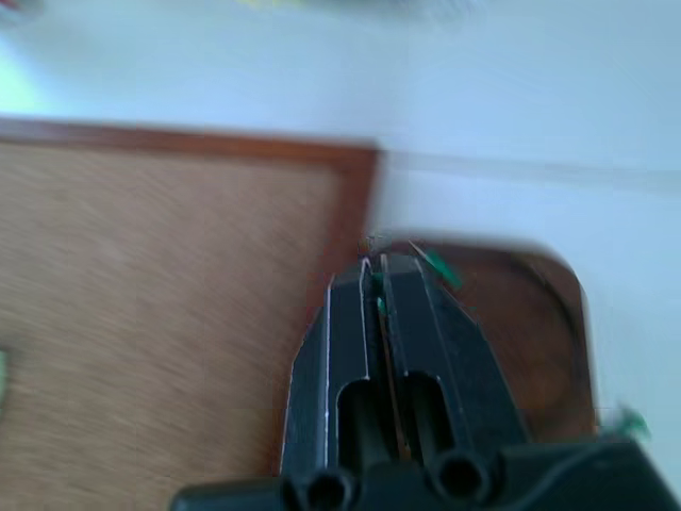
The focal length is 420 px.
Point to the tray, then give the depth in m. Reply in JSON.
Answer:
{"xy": [531, 319], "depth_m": 0.160}

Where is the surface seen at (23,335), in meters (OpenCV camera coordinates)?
(-0.124, 0.032, 0.165)

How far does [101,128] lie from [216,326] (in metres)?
0.137

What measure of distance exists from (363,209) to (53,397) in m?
0.143

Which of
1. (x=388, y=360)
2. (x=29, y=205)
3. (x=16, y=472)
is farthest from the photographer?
(x=29, y=205)

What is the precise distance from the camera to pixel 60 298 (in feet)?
0.566

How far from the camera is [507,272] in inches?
6.72

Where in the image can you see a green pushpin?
[441, 268]

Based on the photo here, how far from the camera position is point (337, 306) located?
3.01 inches

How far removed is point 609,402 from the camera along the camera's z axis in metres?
0.149

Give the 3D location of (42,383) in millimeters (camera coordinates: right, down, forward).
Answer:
(-110, 48, 155)

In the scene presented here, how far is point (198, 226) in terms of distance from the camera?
0.618 feet

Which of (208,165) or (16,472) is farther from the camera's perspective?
(208,165)

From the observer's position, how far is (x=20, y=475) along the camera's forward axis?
0.141 meters

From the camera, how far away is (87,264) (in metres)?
0.180

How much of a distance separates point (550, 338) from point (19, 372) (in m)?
0.202

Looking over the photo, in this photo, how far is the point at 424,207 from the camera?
194 mm

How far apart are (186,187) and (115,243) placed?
4.1 centimetres
